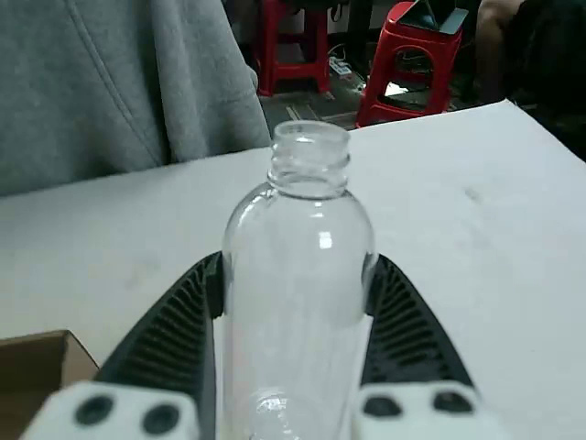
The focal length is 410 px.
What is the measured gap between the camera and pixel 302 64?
1.613 m

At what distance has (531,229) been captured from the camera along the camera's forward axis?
0.362 m

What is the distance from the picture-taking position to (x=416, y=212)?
0.379 m

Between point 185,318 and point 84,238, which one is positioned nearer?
point 185,318

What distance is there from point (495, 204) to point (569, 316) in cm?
12.5

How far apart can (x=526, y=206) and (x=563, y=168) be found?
3.74 inches

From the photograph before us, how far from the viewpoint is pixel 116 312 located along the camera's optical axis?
294mm

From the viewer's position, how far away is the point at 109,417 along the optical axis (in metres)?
0.072

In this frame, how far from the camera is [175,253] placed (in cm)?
33.4

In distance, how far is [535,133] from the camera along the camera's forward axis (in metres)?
0.494

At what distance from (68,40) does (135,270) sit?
0.579 feet

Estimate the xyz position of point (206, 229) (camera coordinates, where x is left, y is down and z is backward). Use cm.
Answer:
(8.2, 0.8, -35.7)

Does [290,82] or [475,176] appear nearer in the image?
[475,176]

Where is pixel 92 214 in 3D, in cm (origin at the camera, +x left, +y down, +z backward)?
(18.5, -0.5, -36.6)

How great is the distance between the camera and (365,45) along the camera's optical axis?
185.1cm

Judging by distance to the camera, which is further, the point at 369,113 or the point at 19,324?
the point at 369,113

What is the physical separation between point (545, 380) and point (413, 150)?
0.269 meters
